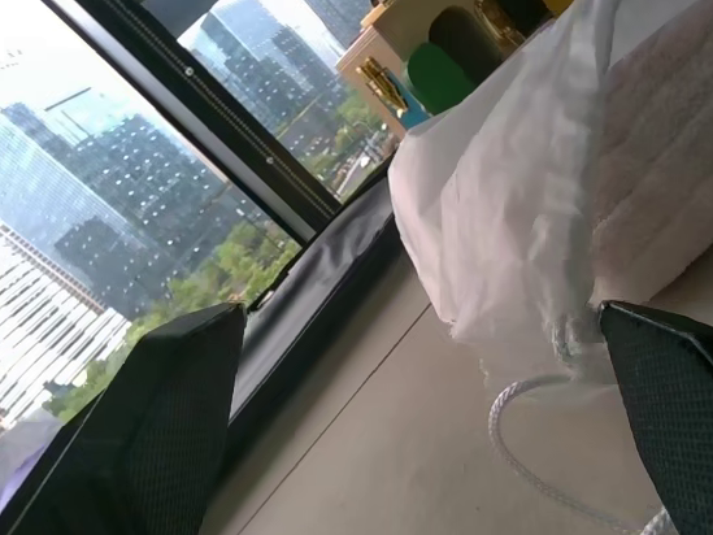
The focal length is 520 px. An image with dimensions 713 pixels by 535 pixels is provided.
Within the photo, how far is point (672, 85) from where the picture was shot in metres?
0.149

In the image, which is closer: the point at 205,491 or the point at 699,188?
the point at 205,491

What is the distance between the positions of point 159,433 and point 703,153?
0.487 feet

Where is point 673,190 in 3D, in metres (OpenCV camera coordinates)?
(0.084, -0.021, 0.133)

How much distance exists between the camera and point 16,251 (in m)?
1.270

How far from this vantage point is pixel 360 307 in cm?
39.0

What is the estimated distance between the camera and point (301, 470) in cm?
26.0

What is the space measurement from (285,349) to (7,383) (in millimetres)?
1189

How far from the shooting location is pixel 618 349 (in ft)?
0.299

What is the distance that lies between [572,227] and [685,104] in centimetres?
7.8

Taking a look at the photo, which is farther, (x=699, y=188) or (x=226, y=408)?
(x=699, y=188)

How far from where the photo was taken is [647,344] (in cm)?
8.2

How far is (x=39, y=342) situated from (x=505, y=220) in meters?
1.432

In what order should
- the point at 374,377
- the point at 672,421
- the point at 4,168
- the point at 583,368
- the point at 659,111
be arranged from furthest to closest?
the point at 4,168
the point at 374,377
the point at 659,111
the point at 583,368
the point at 672,421

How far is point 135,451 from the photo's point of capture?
61 millimetres

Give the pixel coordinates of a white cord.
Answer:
[496,414]

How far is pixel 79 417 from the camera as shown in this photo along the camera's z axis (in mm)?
68

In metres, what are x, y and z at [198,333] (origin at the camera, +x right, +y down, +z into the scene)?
(-0.024, 0.010, 0.080)
